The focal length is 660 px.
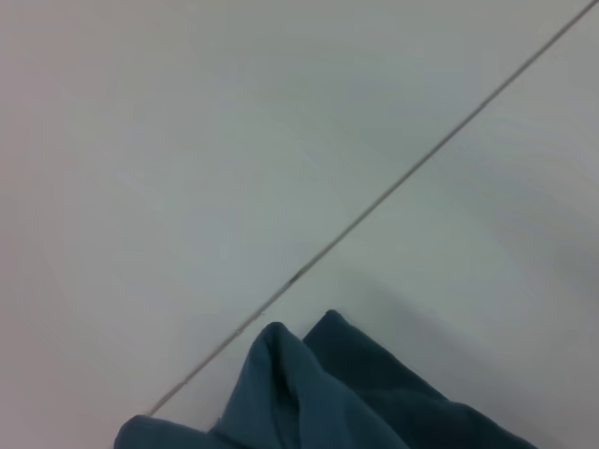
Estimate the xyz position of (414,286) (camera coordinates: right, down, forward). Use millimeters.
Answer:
(71, 39, 410)

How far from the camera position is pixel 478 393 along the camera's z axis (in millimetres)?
363

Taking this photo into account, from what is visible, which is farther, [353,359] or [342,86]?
[342,86]

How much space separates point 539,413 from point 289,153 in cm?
25.0

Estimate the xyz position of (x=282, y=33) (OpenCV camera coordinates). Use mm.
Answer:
(-15, -170, 589)

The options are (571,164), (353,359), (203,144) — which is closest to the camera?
(353,359)

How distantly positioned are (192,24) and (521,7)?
0.949ft

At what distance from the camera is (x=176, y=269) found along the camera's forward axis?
0.449 metres

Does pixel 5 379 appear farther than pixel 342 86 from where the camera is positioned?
No

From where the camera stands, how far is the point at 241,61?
0.574m

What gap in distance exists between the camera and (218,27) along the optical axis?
0.609 metres

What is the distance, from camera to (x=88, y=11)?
660mm

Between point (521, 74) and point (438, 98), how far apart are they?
6.4 cm

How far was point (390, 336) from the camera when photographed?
15.42 inches

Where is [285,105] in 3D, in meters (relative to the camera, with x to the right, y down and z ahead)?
(-0.011, -0.095, 0.531)

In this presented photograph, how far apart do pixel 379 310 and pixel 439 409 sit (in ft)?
0.236

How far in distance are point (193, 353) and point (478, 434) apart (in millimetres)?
172

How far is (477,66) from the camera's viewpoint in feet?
1.708

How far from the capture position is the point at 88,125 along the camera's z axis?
21.91 inches

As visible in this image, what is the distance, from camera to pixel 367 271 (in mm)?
422

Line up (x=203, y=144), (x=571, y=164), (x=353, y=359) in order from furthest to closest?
(x=203, y=144) > (x=571, y=164) > (x=353, y=359)

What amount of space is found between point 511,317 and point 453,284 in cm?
3.9

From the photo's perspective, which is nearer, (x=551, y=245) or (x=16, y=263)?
(x=551, y=245)
